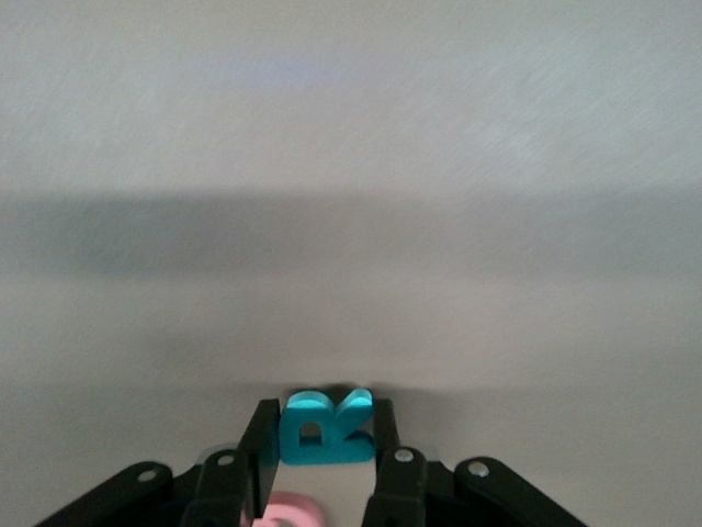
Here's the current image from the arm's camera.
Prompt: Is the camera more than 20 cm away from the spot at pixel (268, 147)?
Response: no

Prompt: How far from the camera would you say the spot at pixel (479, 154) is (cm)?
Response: Its depth is about 14.5 cm.

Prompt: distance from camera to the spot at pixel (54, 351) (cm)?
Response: The depth is 16.7 cm.

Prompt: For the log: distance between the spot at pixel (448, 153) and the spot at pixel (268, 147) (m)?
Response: Close to 0.062 m.

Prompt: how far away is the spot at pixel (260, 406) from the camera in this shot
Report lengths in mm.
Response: Depth: 149 mm.

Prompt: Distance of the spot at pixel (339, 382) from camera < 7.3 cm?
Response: no

